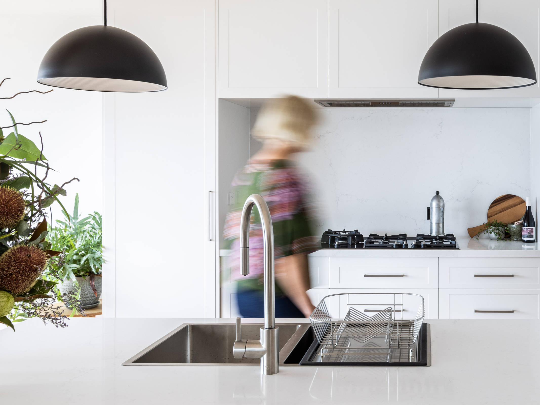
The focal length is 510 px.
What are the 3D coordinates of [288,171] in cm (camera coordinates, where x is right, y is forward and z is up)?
(8, 216, 13)

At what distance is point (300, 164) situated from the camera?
7.78ft

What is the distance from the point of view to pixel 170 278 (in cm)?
301

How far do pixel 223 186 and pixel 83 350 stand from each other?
178 centimetres

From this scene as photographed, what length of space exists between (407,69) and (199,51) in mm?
1208

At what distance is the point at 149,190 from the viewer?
119 inches

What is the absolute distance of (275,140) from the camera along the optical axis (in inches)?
86.6

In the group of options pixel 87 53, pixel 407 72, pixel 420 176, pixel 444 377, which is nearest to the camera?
pixel 444 377

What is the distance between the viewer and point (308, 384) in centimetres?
105

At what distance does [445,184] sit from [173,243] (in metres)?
1.83

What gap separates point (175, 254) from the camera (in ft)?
9.86

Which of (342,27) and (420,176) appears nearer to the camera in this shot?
(342,27)

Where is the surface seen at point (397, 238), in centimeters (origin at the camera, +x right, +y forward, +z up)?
(80, 318, -23)

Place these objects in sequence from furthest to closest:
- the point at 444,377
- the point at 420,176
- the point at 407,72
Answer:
the point at 420,176, the point at 407,72, the point at 444,377

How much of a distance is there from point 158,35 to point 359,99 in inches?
48.5

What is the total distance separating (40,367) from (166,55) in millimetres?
2177

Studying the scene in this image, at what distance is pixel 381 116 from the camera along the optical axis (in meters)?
3.43

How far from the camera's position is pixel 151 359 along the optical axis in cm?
133

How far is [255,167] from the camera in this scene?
2191 millimetres

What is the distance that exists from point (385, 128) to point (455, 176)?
1.87ft

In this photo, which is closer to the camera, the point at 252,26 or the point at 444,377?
the point at 444,377

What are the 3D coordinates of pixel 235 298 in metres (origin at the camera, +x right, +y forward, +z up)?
(-0.15, 2.28, -0.43)

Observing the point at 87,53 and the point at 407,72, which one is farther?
the point at 407,72
